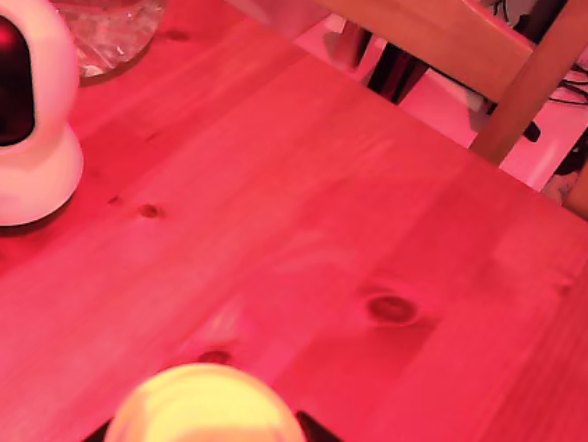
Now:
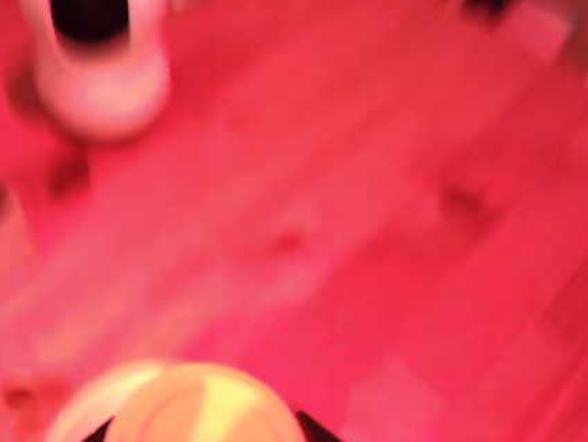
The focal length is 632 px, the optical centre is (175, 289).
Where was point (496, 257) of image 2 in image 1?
[432, 373]
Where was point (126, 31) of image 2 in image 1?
[30, 114]
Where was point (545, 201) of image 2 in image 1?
[476, 309]
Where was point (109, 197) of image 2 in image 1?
[8, 300]
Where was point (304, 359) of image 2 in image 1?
out of view
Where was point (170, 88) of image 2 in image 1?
[82, 171]
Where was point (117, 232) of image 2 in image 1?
[17, 343]
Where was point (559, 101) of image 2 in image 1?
[483, 199]
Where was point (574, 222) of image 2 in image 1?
[506, 333]
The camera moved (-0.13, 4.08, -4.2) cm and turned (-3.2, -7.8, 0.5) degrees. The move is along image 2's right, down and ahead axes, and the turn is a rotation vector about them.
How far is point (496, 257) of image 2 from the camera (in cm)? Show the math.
Match in image 1: (432, 373)
Lens distortion: small
With the camera's turn undone = (432, 373) rotated by (3.2, 7.8, -0.5) degrees = (538, 339)
Disparity in y = 339 − 257 = 82 px
Pixels from centre = 339 − 289 = 50 px
Depth = (focal length × move down − pixels from centre × move ahead) / disparity = (632 × 4.08 − 50 × (-4.2)) / 82 = (2578.56 − (-210)) / 82 = 2788.56 / 82 = 34.0 cm
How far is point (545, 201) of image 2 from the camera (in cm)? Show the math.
Match in image 1: (476, 309)
Lens distortion: small
With the camera's turn undone = (476, 309) rotated by (3.2, 7.8, -0.5) degrees = (590, 271)
Disparity in y = 271 − 201 = 70 px
Pixels from centre = 271 − 289 = -18 px
Depth = (focal length × move down − pixels from centre × move ahead) / disparity = (632 × 4.08 − (-18) × (-4.2)) / 70 = (2578.56 − 75.6) / 70 = 2502.96 / 70 = 35.8 cm
